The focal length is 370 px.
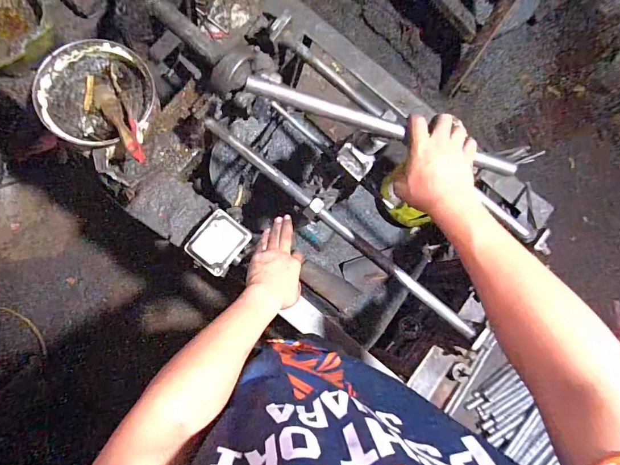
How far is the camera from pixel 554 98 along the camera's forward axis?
64.50 inches

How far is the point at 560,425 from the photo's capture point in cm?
31.3

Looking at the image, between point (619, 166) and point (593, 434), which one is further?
point (619, 166)

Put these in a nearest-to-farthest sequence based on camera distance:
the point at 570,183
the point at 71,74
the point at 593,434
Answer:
the point at 593,434, the point at 71,74, the point at 570,183

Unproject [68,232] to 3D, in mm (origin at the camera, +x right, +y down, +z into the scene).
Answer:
(-846, 1, 1221)

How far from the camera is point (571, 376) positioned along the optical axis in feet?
1.020

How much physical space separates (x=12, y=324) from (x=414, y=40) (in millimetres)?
1795

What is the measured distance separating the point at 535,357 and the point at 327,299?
0.725m

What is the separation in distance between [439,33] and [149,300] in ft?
4.680

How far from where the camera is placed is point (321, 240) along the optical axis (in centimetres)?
105.6

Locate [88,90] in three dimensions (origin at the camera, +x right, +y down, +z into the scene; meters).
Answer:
(-0.357, -0.229, 0.566)

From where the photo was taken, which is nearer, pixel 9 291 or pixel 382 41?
pixel 9 291

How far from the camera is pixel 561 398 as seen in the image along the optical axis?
31.5 cm

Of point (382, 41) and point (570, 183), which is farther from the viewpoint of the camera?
point (570, 183)

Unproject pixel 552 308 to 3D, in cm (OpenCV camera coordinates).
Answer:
(21.1, 6.7, 34.6)

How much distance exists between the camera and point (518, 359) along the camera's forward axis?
350mm

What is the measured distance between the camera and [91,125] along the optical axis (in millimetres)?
565

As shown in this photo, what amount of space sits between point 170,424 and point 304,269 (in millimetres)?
740

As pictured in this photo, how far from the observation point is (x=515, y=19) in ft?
4.625

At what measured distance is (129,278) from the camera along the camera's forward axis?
1.247 m

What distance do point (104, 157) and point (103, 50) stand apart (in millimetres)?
175

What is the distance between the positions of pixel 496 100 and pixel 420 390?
4.420 ft

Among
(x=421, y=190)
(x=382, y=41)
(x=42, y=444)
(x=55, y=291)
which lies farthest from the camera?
(x=382, y=41)
